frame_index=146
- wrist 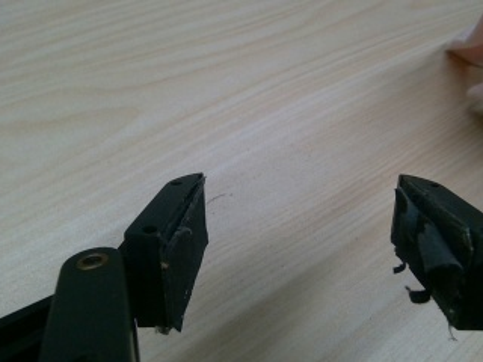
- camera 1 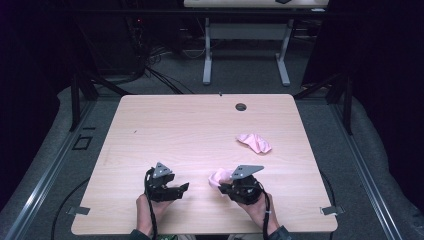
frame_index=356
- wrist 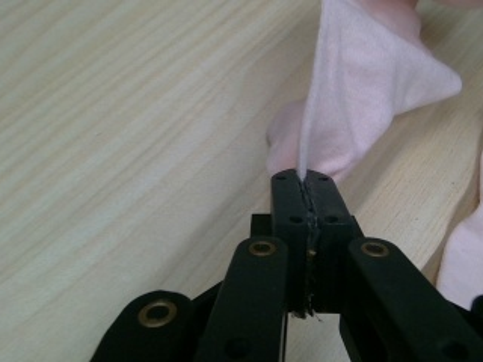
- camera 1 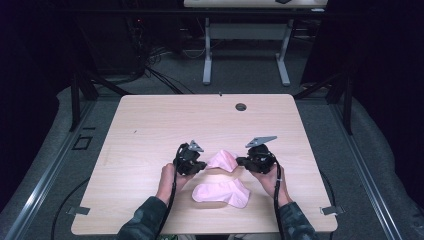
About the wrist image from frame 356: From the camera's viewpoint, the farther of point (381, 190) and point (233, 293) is point (381, 190).
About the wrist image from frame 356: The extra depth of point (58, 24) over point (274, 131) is 2.5 cm.
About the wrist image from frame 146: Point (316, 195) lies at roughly 14.6 cm from the camera.
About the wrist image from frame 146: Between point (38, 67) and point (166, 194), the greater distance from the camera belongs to point (38, 67).
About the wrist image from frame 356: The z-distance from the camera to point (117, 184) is 13.8 cm.
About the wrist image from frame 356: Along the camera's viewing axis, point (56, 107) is 15.2 cm out.
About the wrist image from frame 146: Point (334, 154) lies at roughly 15.7 cm from the camera.
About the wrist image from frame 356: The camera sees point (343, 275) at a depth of 7.5 cm.
